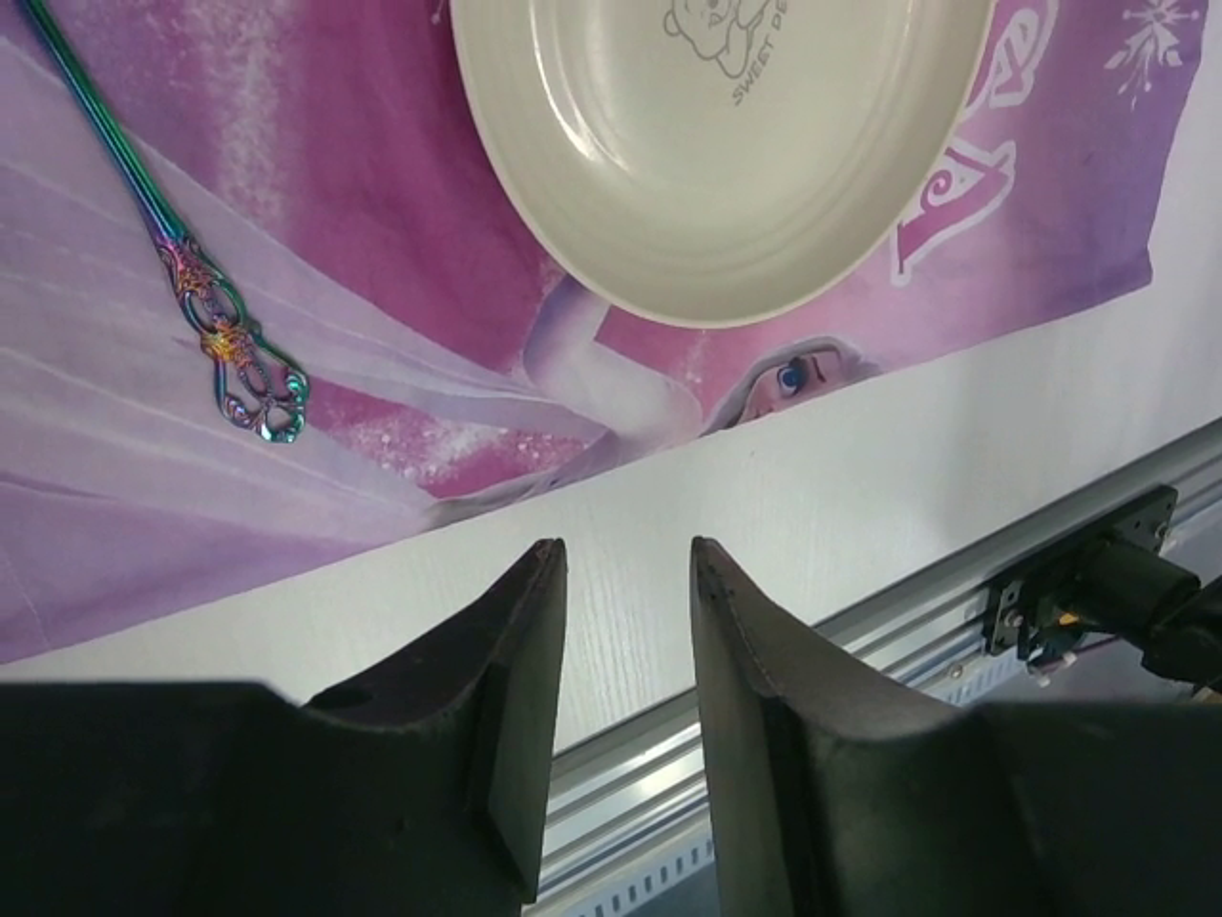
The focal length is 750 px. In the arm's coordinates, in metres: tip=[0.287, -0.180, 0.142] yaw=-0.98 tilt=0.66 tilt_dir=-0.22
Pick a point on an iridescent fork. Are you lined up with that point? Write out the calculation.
Iridescent fork: at (273, 381)
Spot straight below the gripper: (447, 383)
Gap right in the image ≈ -0.052 m
Gap up in the image ≈ 0.010 m
Image right, in the arm's axes = (cos(yaw), sin(yaw)) = (cos(-0.98), sin(-0.98)) = (0.557, -0.830)
Image up, in the arm's axes = (-sin(yaw), cos(yaw)) = (0.830, 0.557)
Move = gap right × image right + gap up × image up = -0.052 × (0.557, -0.830) + 0.010 × (0.830, 0.557) = (-0.021, 0.049) m
New position = tip + move = (0.287, -0.180) + (-0.021, 0.049) = (0.266, -0.131) m
Length of the move = √((-0.021)² + 0.049²) = 0.053 m
Lined up (within 0.02 m)? 0.053 ≥ 0.02, so no
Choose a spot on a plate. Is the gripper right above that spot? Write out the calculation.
Plate: at (711, 157)
Spot straight below the gripper: (447, 383)
Gap right in the image ≈ 0.100 m
Gap up in the image ≈ 0.067 m
Image right, in the arm's axes = (cos(yaw), sin(yaw)) = (cos(-0.98), sin(-0.98)) = (0.557, -0.830)
Image up, in the arm's axes = (-sin(yaw), cos(yaw)) = (0.830, 0.557)
Move = gap right × image right + gap up × image up = 0.100 × (0.557, -0.830) + 0.067 × (0.830, 0.557) = (0.111, -0.046) m
New position = tip + move = (0.287, -0.180) + (0.111, -0.046) = (0.398, -0.226) m
Length of the move = √(0.111² + (-0.046)²) = 0.120 m
Lined up (within 0.02 m)? 0.120 ≥ 0.02, so no
